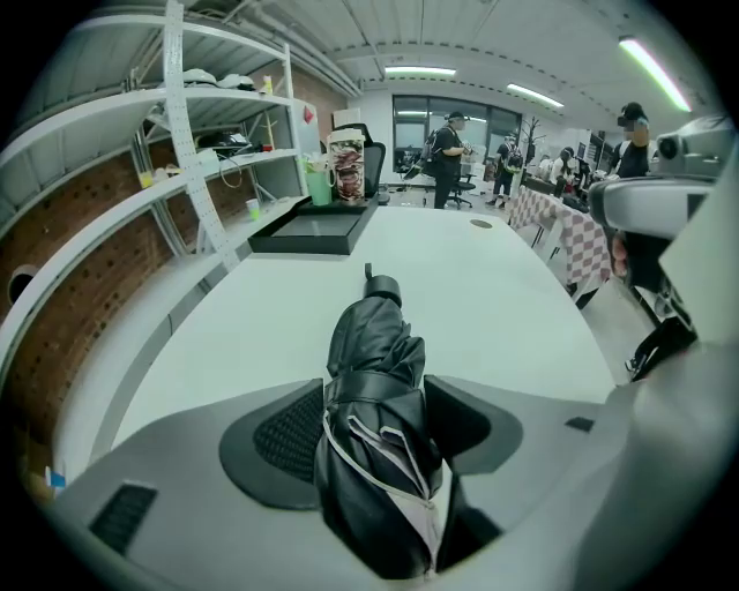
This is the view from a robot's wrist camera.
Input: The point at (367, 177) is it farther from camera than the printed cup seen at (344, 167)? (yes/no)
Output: yes
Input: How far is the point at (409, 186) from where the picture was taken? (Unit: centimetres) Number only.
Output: 430.9
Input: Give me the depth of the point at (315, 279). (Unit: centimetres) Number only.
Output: 24.5
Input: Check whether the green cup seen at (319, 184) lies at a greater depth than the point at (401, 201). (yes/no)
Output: no
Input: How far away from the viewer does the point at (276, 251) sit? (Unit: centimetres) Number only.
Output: 30.7
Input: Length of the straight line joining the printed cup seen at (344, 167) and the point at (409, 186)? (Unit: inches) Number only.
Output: 191.3
